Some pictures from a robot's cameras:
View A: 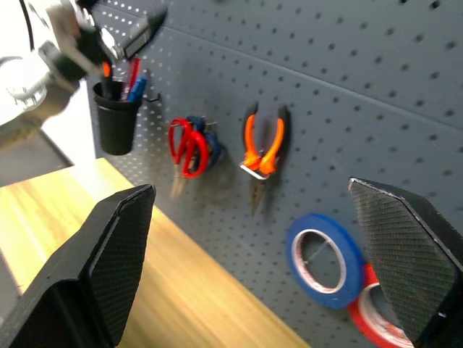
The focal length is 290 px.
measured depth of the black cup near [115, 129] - 49 cm
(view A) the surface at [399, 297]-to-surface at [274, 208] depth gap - 34 cm
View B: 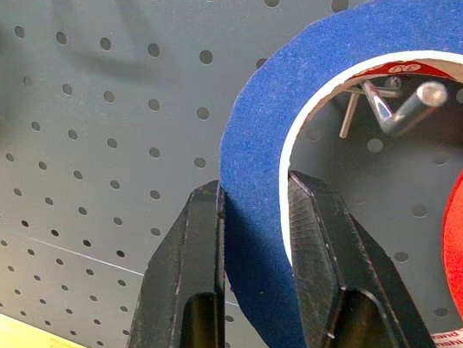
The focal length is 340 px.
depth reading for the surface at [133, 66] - 16 cm
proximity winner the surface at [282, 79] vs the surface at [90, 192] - the surface at [282, 79]
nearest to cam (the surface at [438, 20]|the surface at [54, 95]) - the surface at [438, 20]
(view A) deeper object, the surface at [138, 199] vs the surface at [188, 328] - the surface at [188, 328]
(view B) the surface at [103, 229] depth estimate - 21 cm
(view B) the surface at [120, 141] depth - 17 cm
